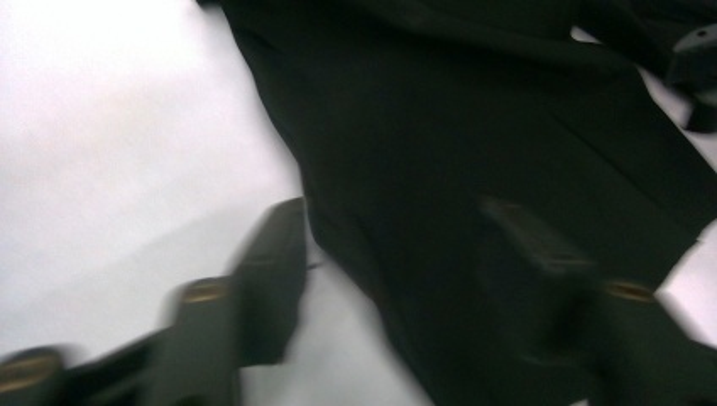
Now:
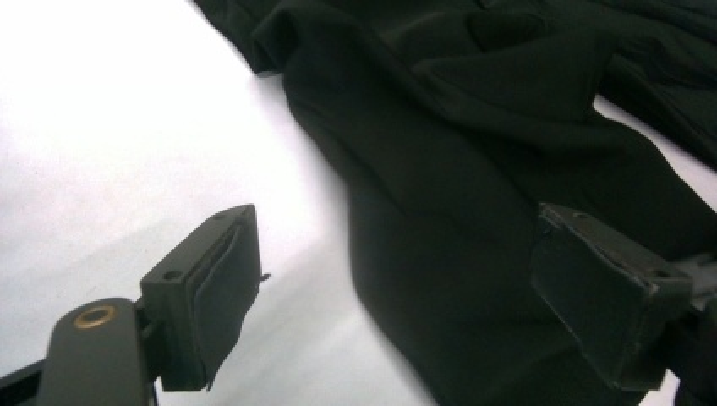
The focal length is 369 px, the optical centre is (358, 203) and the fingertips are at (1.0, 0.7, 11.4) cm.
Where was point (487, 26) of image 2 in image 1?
out of view
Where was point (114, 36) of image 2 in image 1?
out of view
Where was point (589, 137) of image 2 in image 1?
[570, 57]
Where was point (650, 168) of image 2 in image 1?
[634, 97]
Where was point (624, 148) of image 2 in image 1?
[610, 72]
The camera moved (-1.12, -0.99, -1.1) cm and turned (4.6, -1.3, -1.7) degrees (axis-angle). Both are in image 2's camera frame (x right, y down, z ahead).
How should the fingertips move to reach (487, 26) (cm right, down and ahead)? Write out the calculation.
In image 1: out of view, so can't triangulate
Depth by eye ≈ 21.4 cm
Right of the camera ≈ 7.6 cm
Down from the camera ≈ -10.4 cm
From the fingertips = (right, down, depth) - fingertips = (7.6, -10.4, 21.4) - (1.0, 0.7, 11.4) = (6.6, -11.1, 10.0) cm
Would the fingertips close on that exact spot? no
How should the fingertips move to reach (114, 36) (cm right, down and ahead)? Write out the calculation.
In image 1: out of view, so can't triangulate
Depth by eye ≈ 16.9 cm
Right of the camera ≈ -11.4 cm
Down from the camera ≈ -7.8 cm
From the fingertips = (right, down, depth) - fingertips = (-11.4, -7.8, 16.9) - (1.0, 0.7, 11.4) = (-12.4, -8.5, 5.5) cm
Would the fingertips close on that exact spot? no
